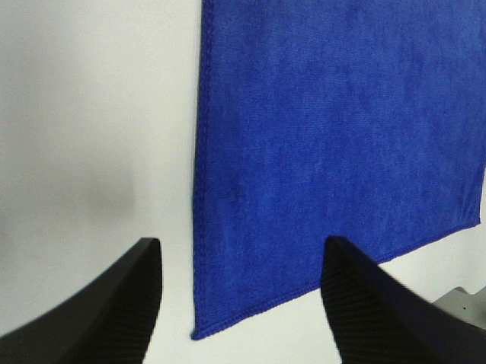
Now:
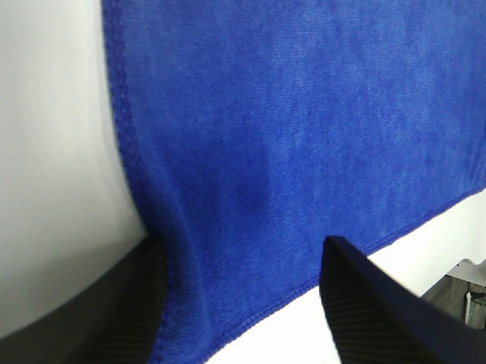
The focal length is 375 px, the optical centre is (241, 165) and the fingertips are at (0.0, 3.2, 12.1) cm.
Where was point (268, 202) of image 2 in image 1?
[293, 212]
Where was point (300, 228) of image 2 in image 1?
[315, 236]
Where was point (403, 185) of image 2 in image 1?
[401, 212]
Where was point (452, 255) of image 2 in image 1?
[446, 281]
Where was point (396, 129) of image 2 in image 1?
[396, 165]
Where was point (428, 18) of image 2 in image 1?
[424, 80]
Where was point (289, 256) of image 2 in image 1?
[306, 257]
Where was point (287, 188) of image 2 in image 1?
[307, 203]
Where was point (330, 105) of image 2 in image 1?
[343, 143]
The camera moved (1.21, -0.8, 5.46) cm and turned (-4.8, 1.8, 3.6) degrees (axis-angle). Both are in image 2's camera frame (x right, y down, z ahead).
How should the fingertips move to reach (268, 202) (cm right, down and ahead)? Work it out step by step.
Same point in image 1: (293, 212)
Lens distortion: small
Without the rotation = (293, 212) rotated by (4.8, -1.8, -3.6) degrees = (283, 177)
Parallax in y = 177 - 202 = -25 px
Pixels from centre = 177 - 165 = 12 px
Depth = (focal length · move down - pixels from centre · move ahead) / parallax = (375 · (-0.8) - 12 · 5.46) / (-25) = (-300 - 65.52) / (-25) = -365.52 / (-25) = 14.6 cm
Right of the camera = (x - centre x) · depth / focal length = (268 - 241) · 14.6 / 375 = 1.1 cm
Down from the camera = (y - centre y) · depth / focal length = (202 - 165) · 14.6 / 375 = 1.4 cm
Offset = (right, down, depth) - fingertips = (1.1, 1.4, 14.6) - (0.0, 3.2, 12.1) = (1.1, -1.8, 2.5) cm
Between the fingers? no
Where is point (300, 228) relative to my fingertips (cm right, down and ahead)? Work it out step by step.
Same point in image 1: (315, 236)
Lens distortion: small
Without the rotation = (315, 236) rotated by (4.8, -1.8, -3.6) degrees = (305, 199)
Parallax in y = 199 - 228 = -29 px
Pixels from centre = 199 - 165 = 34 px
Depth = (focal length · move down - pixels from centre · move ahead) / parallax = (375 · (-0.8) - 34 · 5.46) / (-29) = (-300 - 185.64) / (-29) = -485.64 / (-29) = 16.7 cm
Right of the camera = (x - centre x) · depth / focal length = (300 - 241) · 16.7 / 375 = 2.6 cm
Down from the camera = (y - centre y) · depth / focal length = (228 - 165) · 16.7 / 375 = 2.8 cm
Offset = (right, down, depth) - fingertips = (2.6, 2.8, 16.7) - (0.0, 3.2, 12.1) = (2.6, -0.4, 4.6) cm
Between the fingers? no
